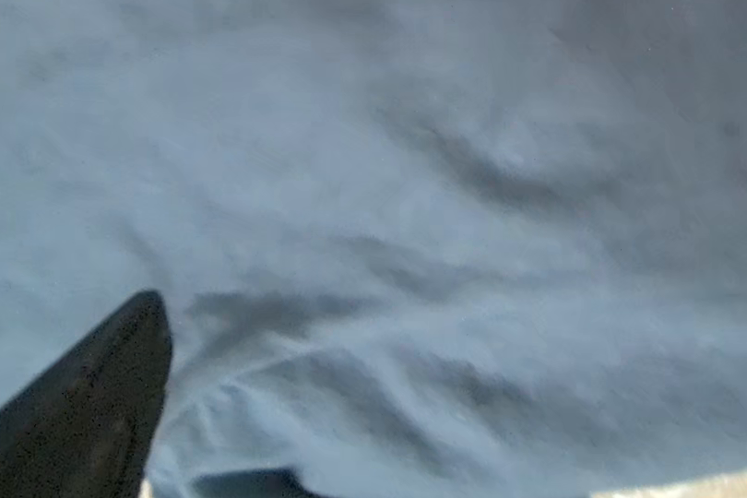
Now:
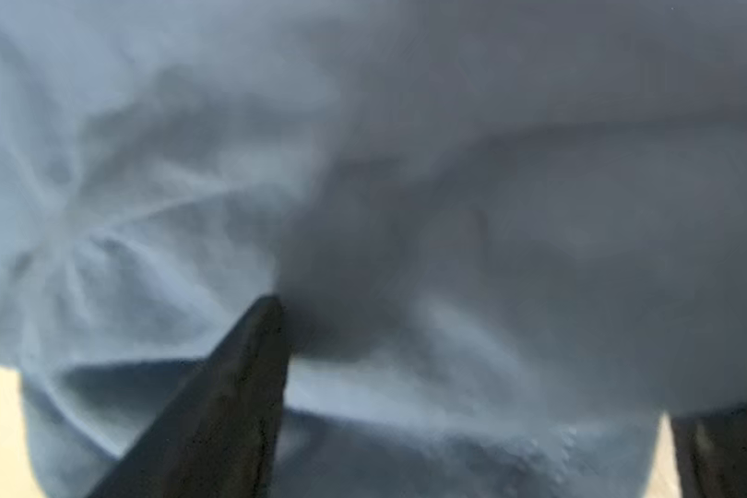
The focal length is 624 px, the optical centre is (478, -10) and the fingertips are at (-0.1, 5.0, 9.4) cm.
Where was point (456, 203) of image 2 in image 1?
[455, 355]
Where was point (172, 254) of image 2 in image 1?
[274, 395]
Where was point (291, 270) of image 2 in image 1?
[352, 404]
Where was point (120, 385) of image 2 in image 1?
[229, 488]
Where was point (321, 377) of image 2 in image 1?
[357, 473]
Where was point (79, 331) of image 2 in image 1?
[208, 451]
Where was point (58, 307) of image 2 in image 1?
[193, 434]
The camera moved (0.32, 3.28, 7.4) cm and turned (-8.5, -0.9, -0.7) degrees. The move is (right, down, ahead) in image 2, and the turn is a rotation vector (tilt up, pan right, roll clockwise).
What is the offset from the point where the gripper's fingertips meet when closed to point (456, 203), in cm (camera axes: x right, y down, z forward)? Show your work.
Same point in image 1: (455, 355)
Lens distortion: small, but non-square pixels can throw off triangulation
Estimated depth ~ 9.5 cm
Right of the camera ~ -0.3 cm
Down from the camera ~ 3.0 cm
From the fingertips = (right, down, depth) - fingertips = (-0.3, 3.0, 9.5) - (-0.1, 5.0, 9.4) = (-0.2, -2.0, 0.1) cm
Would closing now pinch that exact spot? maybe
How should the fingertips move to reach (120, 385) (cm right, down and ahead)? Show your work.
Same point in image 1: (229, 488)
Lens distortion: small
Without the rotation = (229, 488) rotated by (8.5, 0.9, 0.7) degrees = (259, 347)
Parallax in x = 259 - 120 = 139 px
Pixels from centre = 259 - 478 = -219 px
Depth = (focal length * move right - pixels from centre * move ahead) / parallax = (624 * 0.32 - (-219) * 7.4) / 139 = (199.68 - (-1620.6)) / 139 = 1820.28 / 139 = 13.1 cm
Right of the camera ~ -7.5 cm
Down from the camera ~ 7.8 cm
From the fingertips = (right, down, depth) - fingertips = (-7.5, 7.8, 13.1) - (-0.1, 5.0, 9.4) = (-7.4, 2.8, 3.7) cm
Would closing now pinch that exact spot? no
